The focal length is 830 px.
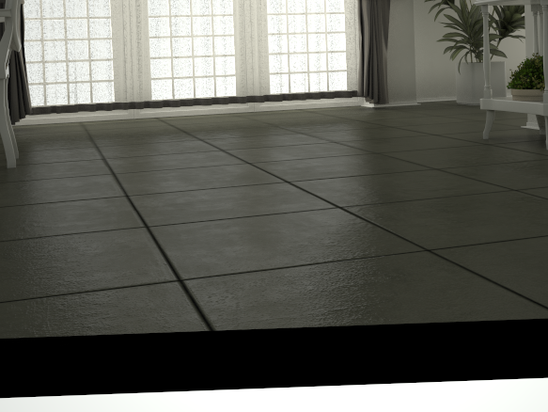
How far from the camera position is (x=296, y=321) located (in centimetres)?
153

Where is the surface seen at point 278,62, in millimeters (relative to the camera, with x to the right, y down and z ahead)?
(34, -1155, 6663)

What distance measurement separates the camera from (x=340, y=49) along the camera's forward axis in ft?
22.5

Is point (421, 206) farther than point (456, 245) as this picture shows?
Yes

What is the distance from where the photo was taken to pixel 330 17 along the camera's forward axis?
672cm

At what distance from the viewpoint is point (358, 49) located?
6906mm

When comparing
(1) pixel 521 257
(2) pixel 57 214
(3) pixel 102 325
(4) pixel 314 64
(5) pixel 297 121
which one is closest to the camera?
(3) pixel 102 325

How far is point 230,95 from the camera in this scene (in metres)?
6.70

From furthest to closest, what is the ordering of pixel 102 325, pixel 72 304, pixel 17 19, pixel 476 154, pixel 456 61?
pixel 456 61
pixel 17 19
pixel 476 154
pixel 72 304
pixel 102 325

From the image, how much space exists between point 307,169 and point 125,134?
2329 mm

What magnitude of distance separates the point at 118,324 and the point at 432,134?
131 inches

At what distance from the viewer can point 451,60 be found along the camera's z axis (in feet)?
24.6

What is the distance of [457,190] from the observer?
278cm

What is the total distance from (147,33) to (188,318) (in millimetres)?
5178

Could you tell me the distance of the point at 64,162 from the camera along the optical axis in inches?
160

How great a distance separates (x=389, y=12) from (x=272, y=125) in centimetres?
185

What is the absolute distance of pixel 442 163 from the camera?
3445 millimetres

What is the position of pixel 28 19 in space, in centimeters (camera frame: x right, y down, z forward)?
(-182, -138, 613)

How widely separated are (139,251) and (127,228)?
0.31 meters

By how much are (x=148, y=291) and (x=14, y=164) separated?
2.39 m

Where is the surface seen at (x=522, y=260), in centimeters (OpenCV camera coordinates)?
(55, 12, 186)

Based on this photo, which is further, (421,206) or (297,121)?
(297,121)

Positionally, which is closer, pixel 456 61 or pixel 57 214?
pixel 57 214
